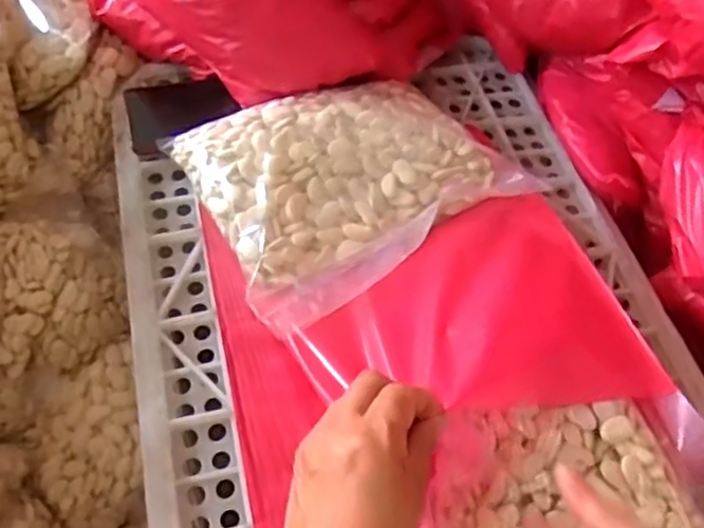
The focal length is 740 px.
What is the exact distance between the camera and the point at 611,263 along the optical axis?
24.10 inches

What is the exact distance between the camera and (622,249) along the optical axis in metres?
0.615

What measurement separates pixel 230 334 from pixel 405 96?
10.41 inches

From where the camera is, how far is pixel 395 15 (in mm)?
691

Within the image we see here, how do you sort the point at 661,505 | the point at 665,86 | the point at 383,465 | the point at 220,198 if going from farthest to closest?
the point at 665,86
the point at 220,198
the point at 661,505
the point at 383,465

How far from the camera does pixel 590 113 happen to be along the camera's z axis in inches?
26.55

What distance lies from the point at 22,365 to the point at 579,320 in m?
0.436

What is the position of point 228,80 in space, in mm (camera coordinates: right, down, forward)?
(-106, -158, 635)

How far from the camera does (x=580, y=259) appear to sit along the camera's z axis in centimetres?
54.7

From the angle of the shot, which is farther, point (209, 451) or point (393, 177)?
point (393, 177)

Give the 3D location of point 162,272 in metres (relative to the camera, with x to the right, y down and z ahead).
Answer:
(-0.150, 0.007, 0.584)

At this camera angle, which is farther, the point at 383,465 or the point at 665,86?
the point at 665,86

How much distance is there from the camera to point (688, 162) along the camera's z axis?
0.617 m

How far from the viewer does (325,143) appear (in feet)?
1.931

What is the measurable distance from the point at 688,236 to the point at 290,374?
1.137ft

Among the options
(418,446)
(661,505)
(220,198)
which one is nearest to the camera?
(418,446)

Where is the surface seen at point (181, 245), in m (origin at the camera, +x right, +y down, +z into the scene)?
(-0.137, -0.015, 0.594)

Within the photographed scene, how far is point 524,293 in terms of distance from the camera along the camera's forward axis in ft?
1.706

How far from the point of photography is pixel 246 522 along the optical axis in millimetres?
466

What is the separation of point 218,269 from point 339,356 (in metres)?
0.131

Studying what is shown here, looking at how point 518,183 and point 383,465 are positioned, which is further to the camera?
point 518,183

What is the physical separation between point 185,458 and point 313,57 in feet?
1.122

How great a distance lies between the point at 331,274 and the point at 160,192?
0.186 m
